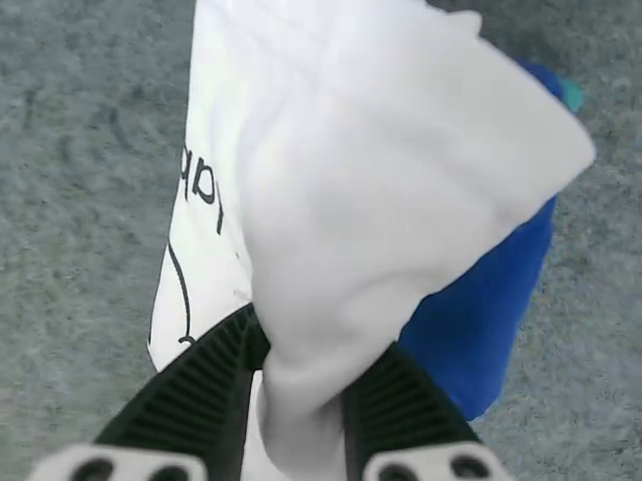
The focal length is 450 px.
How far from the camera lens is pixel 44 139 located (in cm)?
22.4

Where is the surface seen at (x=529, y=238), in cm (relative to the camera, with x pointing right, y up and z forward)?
(7.7, 0.1, 17.7)

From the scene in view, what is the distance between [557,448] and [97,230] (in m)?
0.29

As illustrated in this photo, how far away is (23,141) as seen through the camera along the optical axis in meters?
0.22

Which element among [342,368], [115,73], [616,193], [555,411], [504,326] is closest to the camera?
[342,368]

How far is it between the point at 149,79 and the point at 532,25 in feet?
0.62

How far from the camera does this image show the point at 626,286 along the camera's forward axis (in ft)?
0.84

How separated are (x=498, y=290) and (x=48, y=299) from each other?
226mm

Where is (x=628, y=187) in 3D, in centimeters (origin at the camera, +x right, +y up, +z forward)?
(16.0, 2.9, 24.4)

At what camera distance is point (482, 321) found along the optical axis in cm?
18.5

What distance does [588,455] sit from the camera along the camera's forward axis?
0.28 m

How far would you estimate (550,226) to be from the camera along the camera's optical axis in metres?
0.18

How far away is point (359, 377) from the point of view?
0.10 meters

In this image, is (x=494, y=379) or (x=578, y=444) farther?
(x=578, y=444)

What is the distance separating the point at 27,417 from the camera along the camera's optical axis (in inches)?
10.11

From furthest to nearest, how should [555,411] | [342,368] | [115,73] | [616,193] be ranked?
[555,411]
[616,193]
[115,73]
[342,368]

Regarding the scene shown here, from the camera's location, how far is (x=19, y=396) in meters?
0.25

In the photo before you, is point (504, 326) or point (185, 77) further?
point (185, 77)

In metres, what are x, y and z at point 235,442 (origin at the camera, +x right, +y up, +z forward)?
(-0.018, -0.038, 0.087)

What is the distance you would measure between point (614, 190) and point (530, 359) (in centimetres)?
10.4

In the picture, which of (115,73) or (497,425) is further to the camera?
(497,425)

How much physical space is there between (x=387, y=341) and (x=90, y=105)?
0.19 meters

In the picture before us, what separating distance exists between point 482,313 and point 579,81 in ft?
0.45
